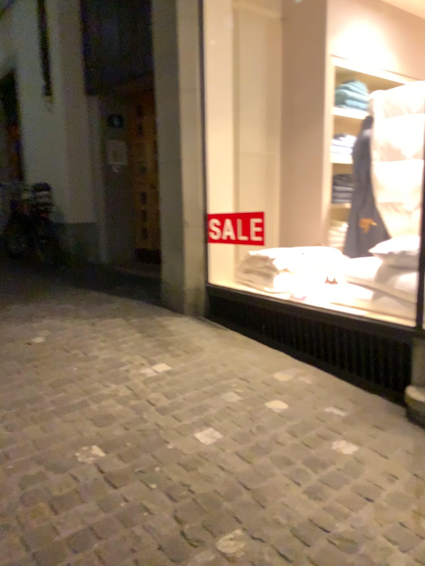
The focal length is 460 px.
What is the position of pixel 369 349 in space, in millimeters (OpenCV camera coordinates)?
(922, 423, 2701)

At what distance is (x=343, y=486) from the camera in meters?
1.82

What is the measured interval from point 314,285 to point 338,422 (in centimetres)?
111

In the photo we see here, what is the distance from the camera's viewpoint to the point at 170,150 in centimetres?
372

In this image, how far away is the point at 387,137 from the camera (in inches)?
133

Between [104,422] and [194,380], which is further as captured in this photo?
[194,380]

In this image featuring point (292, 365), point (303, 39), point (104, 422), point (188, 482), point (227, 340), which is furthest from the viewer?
point (303, 39)

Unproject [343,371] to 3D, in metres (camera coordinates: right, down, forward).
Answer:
(0.82, 0.59, 2.88)

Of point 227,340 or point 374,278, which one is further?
point 227,340

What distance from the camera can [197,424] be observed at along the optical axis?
225 centimetres

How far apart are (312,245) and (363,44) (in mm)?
1870

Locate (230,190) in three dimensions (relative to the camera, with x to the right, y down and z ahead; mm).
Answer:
(162, -753, 4023)

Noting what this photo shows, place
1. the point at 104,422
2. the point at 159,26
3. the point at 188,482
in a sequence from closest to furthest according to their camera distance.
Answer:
the point at 188,482 < the point at 104,422 < the point at 159,26

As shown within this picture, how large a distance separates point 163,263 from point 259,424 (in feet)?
6.40

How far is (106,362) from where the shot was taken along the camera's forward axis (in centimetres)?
295

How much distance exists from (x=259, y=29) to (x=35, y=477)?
3837mm

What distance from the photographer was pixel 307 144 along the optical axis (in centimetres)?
416

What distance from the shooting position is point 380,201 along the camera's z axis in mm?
3568

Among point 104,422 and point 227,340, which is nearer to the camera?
point 104,422

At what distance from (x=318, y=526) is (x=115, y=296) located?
10.7ft

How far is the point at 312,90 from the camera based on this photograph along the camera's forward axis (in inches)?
159

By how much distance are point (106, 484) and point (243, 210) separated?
287cm

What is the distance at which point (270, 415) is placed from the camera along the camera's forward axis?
235 cm
